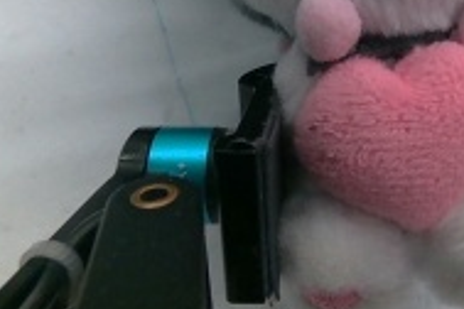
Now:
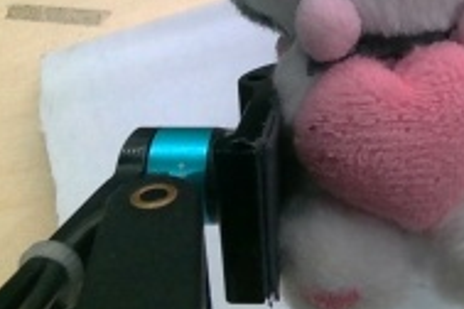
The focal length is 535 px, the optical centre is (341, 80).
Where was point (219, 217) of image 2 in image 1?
on the gripper
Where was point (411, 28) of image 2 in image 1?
moved
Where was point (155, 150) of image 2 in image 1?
on the gripper
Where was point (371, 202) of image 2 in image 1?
on the gripper
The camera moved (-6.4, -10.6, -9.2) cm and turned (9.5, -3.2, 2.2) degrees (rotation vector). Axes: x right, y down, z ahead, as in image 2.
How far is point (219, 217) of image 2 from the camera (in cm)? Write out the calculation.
Same point in image 1: it moves with the camera, so can't triangulate
Depth by eye ≈ 7.7 cm
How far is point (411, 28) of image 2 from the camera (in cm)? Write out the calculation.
Same point in image 1: it moved, so can't triangulate
Depth by eye ≈ 6.9 cm
